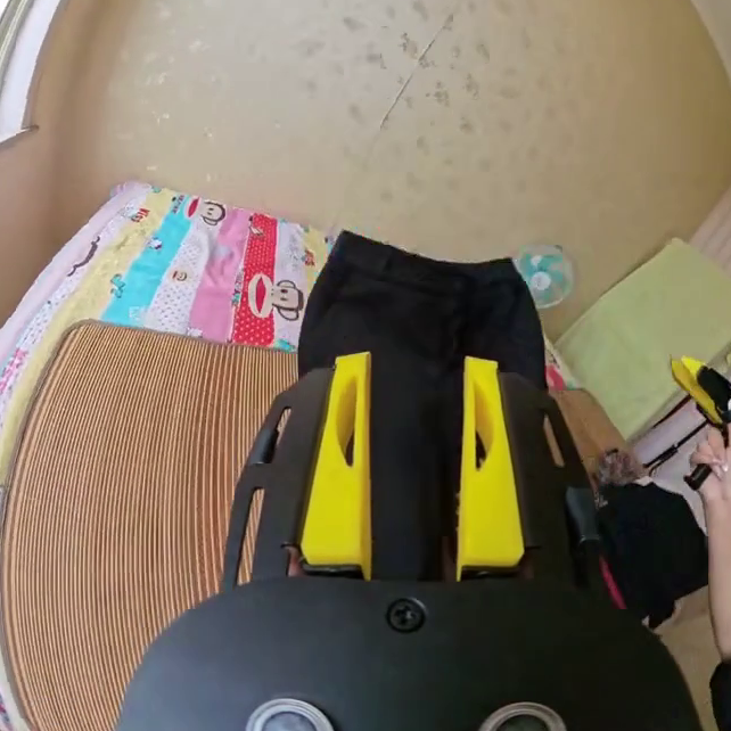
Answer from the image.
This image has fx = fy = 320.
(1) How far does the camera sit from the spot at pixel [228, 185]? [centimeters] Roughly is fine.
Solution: Depth: 100 centimeters.
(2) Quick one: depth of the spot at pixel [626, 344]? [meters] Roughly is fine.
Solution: 1.57 meters.
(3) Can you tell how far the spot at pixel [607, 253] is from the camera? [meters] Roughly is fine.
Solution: About 1.45 meters.
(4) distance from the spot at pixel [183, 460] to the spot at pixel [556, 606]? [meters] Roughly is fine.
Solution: ~0.56 meters
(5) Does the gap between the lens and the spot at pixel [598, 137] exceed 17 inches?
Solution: yep
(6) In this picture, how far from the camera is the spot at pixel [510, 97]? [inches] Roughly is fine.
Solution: Estimated at 34 inches.
